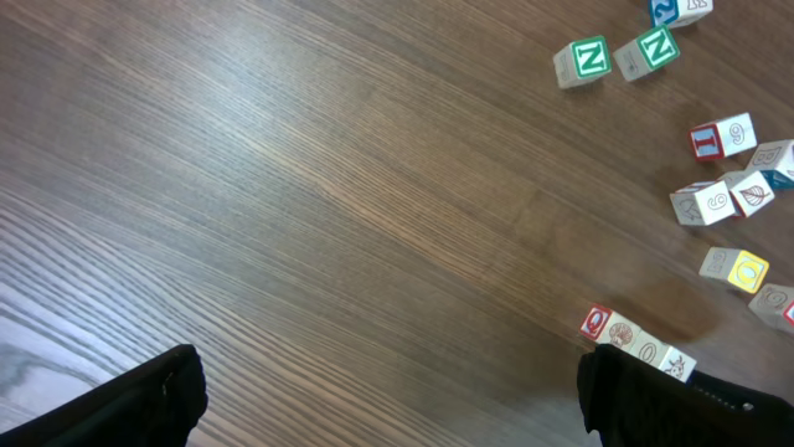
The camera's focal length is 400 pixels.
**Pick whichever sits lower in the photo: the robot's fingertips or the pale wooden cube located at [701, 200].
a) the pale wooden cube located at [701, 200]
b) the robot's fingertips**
b)

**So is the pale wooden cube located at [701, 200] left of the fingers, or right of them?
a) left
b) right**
b)

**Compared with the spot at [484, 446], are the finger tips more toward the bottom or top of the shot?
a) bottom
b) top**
b)

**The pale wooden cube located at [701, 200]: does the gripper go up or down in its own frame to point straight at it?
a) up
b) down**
b)

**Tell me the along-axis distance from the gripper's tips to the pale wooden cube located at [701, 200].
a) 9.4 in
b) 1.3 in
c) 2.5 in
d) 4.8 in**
a)

